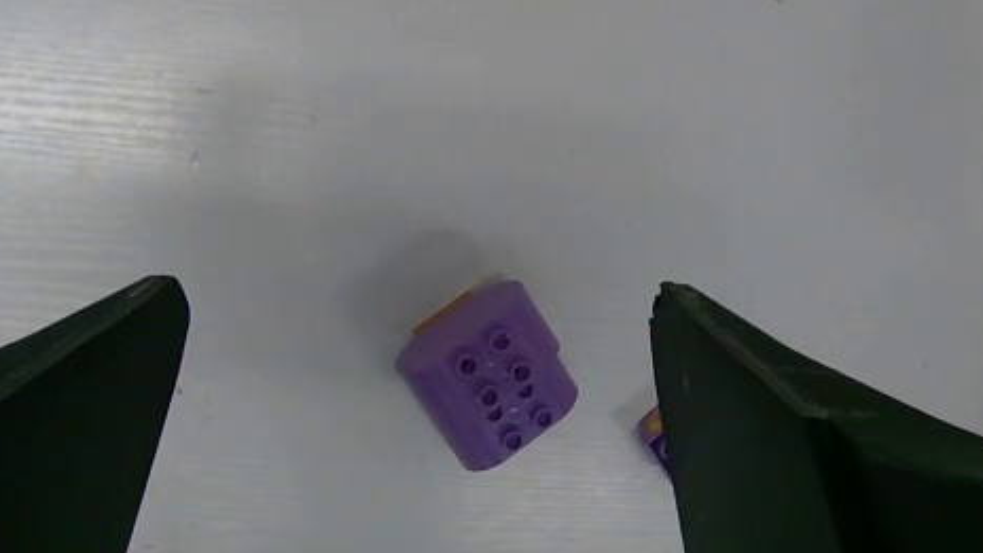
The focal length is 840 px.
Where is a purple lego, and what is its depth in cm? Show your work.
Location: (484, 367)
Edges: (447, 308), (536, 438)
Span in the image = √((536 - 447)² + (438 - 308)²) = 158 px
True span ≈ 6.7 cm
Depth = focal length × true span / span in the image = 840 × 6.7 / 158 = 35.6 cm
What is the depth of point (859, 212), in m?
0.424
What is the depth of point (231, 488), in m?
0.353
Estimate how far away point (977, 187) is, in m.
0.444
